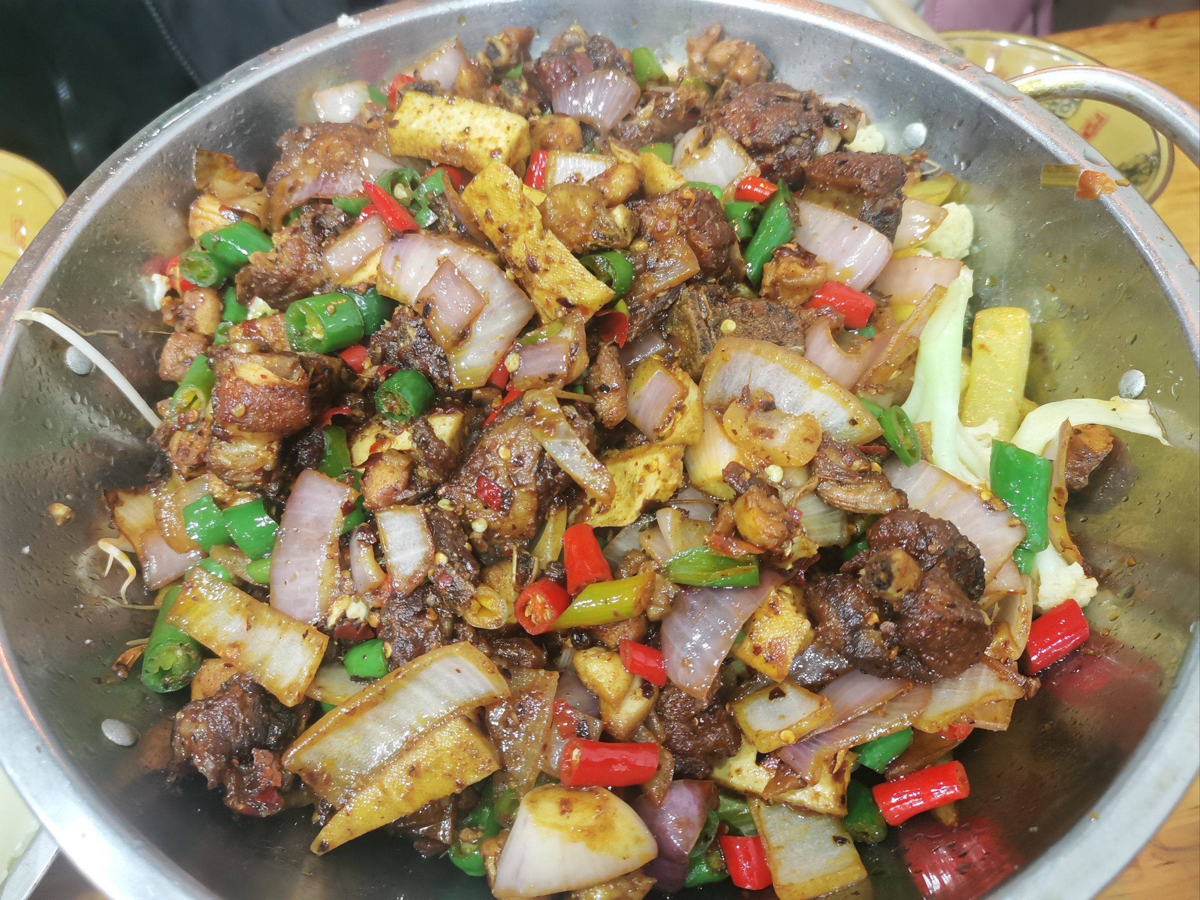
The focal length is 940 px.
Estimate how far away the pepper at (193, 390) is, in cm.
28.8
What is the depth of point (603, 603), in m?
0.230
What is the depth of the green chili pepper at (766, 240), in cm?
30.9
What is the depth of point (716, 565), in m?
0.230
